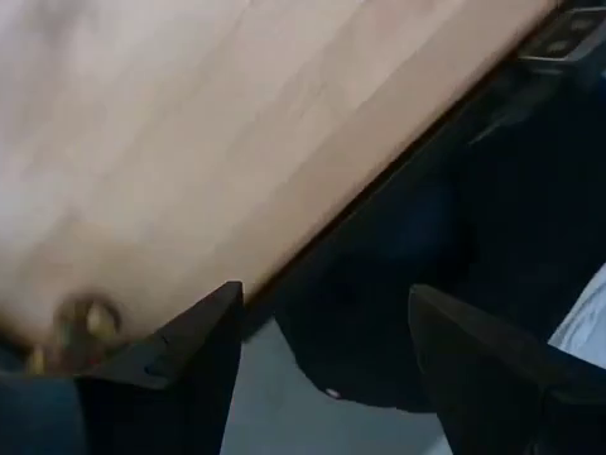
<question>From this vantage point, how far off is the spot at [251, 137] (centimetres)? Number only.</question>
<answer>28.6</answer>
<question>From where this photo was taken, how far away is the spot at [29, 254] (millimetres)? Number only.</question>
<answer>276</answer>
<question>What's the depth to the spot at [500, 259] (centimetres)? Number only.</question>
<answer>37.4</answer>
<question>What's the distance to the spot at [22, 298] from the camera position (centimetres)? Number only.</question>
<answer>28.6</answer>
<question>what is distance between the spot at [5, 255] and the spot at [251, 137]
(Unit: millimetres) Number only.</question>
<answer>192</answer>
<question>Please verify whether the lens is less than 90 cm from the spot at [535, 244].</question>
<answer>Yes.</answer>
